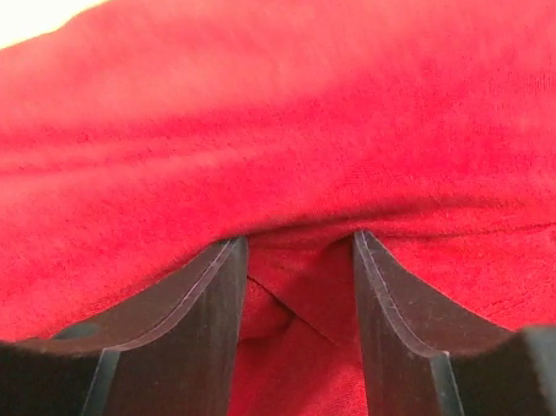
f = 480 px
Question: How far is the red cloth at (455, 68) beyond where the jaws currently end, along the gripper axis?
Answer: 57 millimeters

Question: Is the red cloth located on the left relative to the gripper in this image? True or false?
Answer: false

